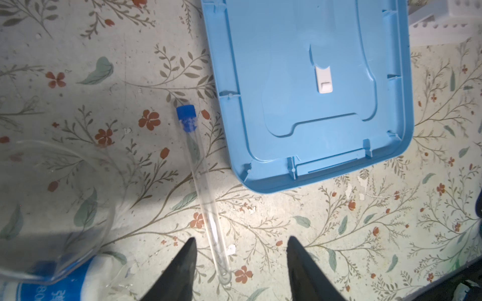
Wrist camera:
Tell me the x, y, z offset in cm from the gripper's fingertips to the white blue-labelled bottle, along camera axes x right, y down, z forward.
[-11.3, 3.2, 1.5]
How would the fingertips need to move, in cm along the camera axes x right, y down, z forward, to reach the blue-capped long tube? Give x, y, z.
[-3.6, -2.2, 6.7]
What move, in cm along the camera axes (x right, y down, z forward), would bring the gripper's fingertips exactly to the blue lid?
[8.0, -9.8, 9.2]
